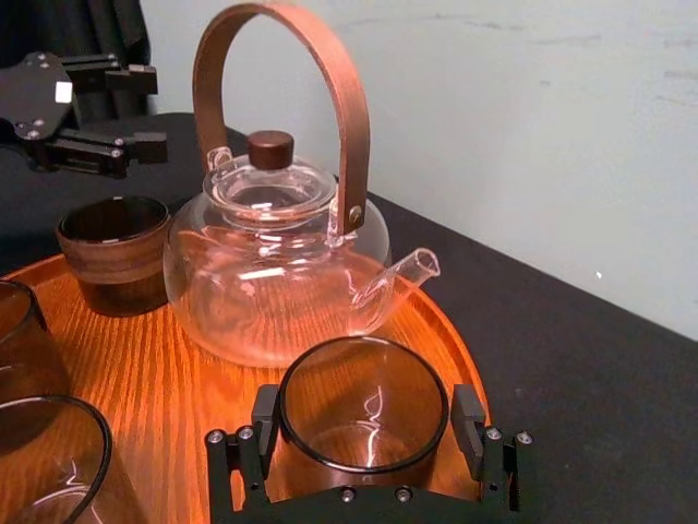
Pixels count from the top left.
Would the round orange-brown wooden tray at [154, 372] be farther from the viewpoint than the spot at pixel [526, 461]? Yes
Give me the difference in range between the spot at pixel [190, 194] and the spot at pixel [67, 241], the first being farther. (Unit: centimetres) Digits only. 21.1
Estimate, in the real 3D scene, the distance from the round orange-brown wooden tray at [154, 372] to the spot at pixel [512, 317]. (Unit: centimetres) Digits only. 24.1
